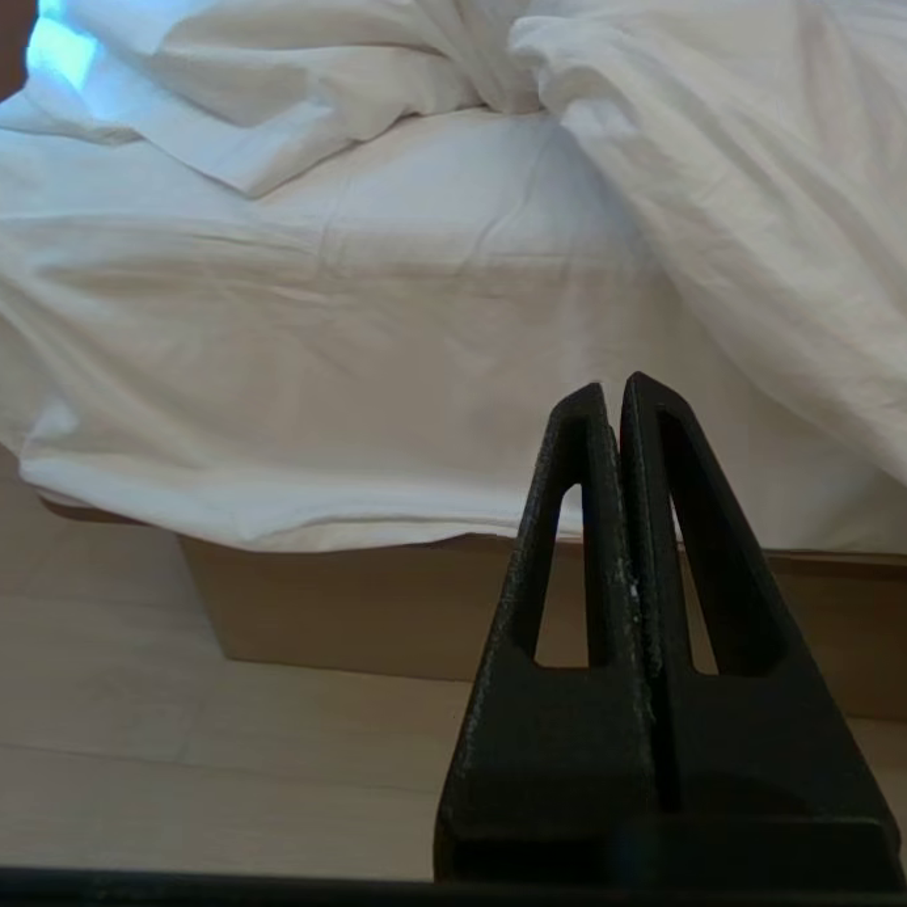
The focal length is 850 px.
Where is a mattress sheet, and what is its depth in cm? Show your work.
Position in the image: (268, 371)
Endpoints: (419, 540), (431, 116)
Size in the image = √((431 - 419)² + (540 - 116)²) = 424 px
True size ≈ 31.4 cm
Distance = focal length × true size / size in the image = 850 × 31.4 / 424 = 62.9 cm
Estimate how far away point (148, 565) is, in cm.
104.4
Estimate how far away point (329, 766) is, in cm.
85.3
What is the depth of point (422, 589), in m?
0.811
